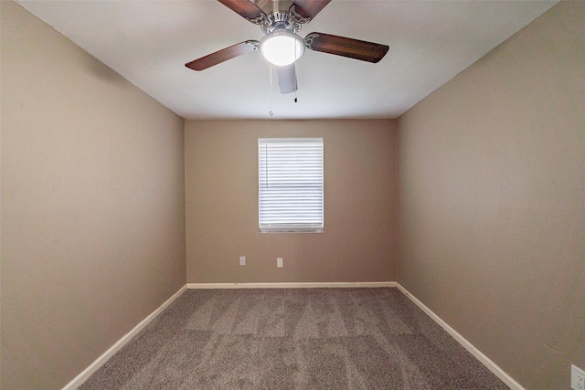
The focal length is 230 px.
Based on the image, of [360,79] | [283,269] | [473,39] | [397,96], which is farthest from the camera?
[283,269]

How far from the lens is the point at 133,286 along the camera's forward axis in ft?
6.90

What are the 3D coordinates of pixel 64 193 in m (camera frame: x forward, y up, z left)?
(1.47, 0.01, 1.43)

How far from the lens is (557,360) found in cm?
126

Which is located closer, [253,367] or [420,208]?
[253,367]

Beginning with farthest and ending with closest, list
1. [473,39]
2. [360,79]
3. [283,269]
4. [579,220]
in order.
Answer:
[283,269], [360,79], [473,39], [579,220]

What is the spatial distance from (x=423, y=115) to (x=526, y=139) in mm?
1167

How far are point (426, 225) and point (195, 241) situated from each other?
279 centimetres

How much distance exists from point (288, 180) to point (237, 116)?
104cm

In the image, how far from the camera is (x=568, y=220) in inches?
47.8

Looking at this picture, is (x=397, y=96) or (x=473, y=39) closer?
(x=473, y=39)

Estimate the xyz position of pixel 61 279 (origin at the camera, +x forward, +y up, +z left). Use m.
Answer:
(1.45, -0.52, 1.42)

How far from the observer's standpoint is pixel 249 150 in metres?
3.12

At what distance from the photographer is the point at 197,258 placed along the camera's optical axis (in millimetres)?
3123

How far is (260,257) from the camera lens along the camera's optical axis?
313cm

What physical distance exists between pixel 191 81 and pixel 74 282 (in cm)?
173

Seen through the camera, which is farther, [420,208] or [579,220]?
[420,208]

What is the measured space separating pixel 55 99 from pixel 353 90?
87.6 inches

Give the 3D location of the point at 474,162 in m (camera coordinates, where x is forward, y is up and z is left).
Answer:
(1.80, 0.25, -1.39)

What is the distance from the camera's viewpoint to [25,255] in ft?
4.12

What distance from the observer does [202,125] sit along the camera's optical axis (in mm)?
3113

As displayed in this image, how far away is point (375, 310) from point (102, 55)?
3238 mm

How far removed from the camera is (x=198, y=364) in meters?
1.72
